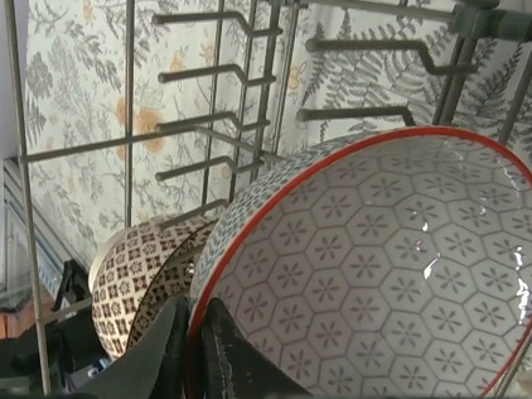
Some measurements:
Distance of the bowl at pixel (x=380, y=263) from the gripper fingertips? Answer in a sentence.
The gap from the gripper tips to the bowl at pixel (x=380, y=263) is around 2.9 in.
